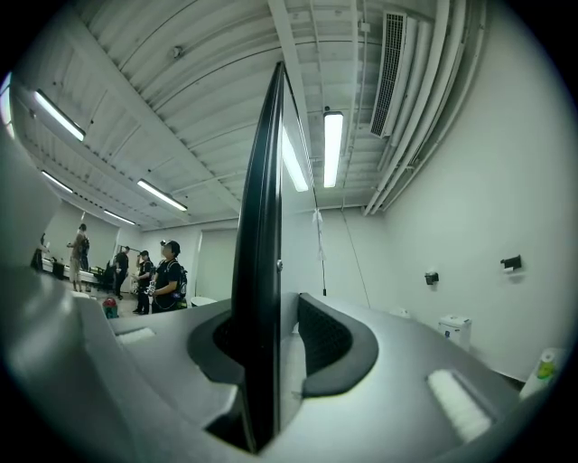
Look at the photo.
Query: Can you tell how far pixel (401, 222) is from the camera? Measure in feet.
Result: 6.0
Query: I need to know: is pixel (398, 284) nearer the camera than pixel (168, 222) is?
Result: Yes.
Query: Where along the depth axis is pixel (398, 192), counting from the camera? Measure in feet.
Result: 5.7
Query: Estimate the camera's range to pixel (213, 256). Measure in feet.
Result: 10.1
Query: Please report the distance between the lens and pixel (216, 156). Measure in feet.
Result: 5.2
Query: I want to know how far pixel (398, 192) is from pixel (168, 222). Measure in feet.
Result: 19.1
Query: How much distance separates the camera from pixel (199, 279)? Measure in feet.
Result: 9.6
